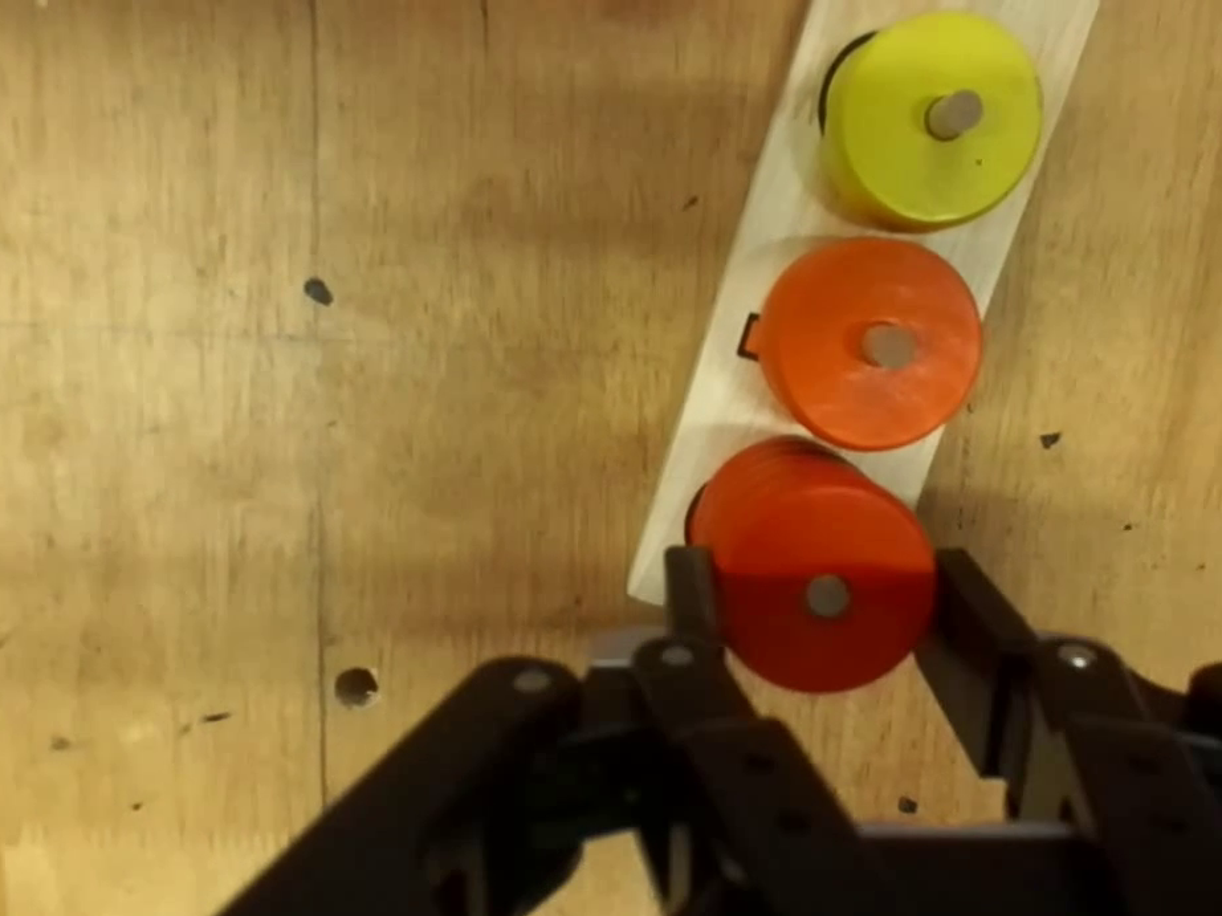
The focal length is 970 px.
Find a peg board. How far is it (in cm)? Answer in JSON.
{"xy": [732, 415], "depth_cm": 20.2}
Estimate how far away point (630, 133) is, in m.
0.202
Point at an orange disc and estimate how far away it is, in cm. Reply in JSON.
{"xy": [868, 333], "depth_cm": 16.4}
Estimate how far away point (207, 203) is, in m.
0.203
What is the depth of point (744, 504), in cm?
16.3
